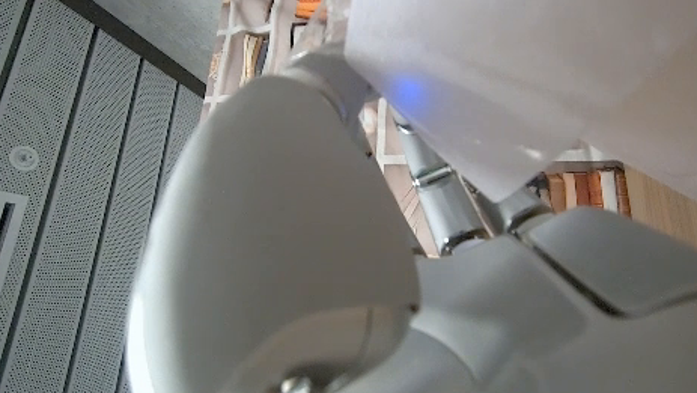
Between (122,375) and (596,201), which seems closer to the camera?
(596,201)

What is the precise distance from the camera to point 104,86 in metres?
1.272

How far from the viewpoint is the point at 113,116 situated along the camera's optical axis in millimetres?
1302

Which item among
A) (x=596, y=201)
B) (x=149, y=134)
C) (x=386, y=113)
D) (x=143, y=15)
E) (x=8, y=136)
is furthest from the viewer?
(x=149, y=134)

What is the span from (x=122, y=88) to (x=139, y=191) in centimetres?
39.3

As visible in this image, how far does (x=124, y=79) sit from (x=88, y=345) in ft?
3.058

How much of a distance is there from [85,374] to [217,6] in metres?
1.301

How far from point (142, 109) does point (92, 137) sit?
24.7 centimetres

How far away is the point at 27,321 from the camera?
1.052 meters

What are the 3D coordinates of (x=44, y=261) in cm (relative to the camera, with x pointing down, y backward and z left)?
(18.9, -109.2, 97.8)

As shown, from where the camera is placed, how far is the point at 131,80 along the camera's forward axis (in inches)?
54.15

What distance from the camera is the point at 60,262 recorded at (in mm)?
1136

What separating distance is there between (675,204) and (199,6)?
1448 millimetres

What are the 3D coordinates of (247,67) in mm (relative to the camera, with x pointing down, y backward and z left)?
(-308, -847, 260)

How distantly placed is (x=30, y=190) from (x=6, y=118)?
8.23 inches

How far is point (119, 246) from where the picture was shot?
1319 millimetres

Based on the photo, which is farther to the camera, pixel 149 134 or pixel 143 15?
pixel 149 134

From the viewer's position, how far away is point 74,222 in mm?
1173

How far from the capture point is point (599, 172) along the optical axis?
0.522 metres

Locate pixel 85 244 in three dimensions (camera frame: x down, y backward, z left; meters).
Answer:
(0.154, -1.202, 0.936)

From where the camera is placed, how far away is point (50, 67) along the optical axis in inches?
43.55

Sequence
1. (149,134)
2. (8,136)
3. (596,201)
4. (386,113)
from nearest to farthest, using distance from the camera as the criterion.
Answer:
1. (596,201)
2. (386,113)
3. (8,136)
4. (149,134)
